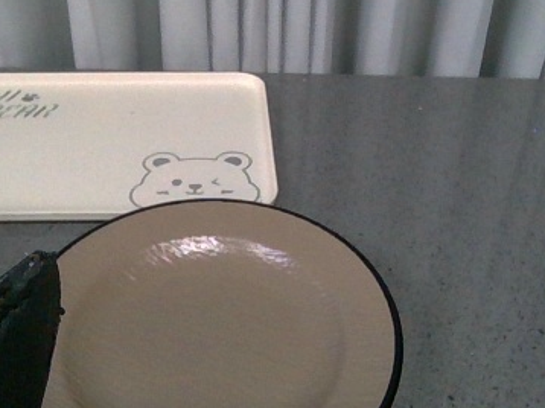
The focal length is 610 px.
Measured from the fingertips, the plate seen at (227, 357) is 28.6 centimetres away.
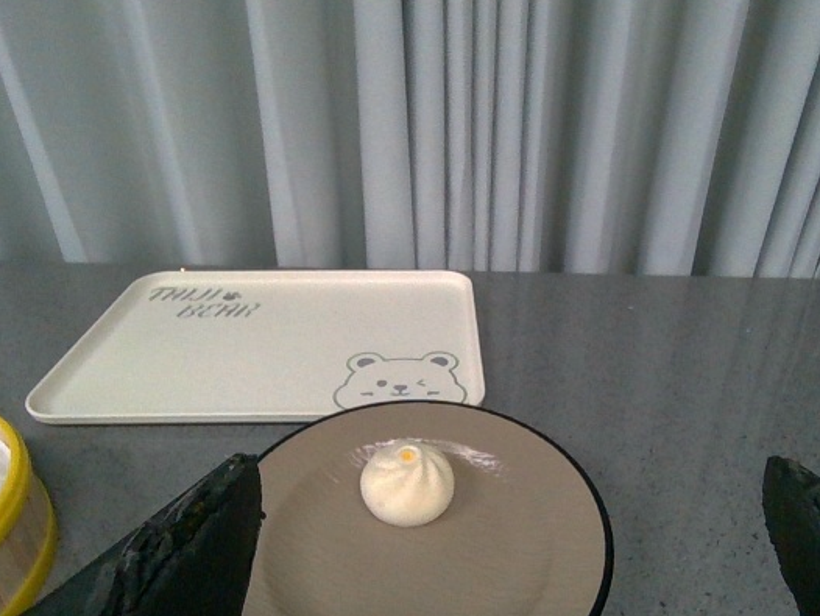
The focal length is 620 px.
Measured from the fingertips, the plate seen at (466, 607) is 26.8 centimetres away.
